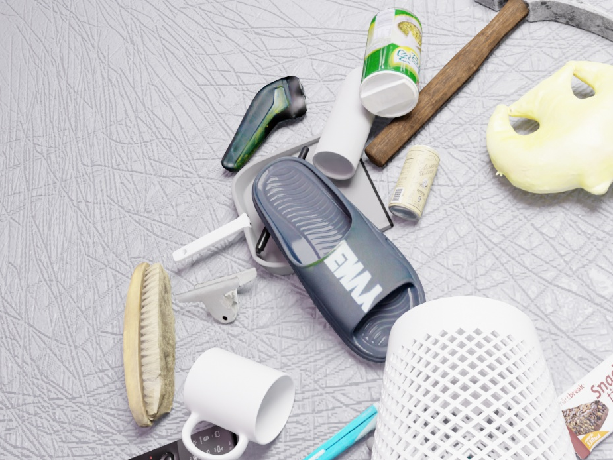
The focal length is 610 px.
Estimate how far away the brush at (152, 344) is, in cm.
70.8
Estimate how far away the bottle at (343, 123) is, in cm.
74.7
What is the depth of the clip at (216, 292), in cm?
71.2
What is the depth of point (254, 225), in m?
0.723
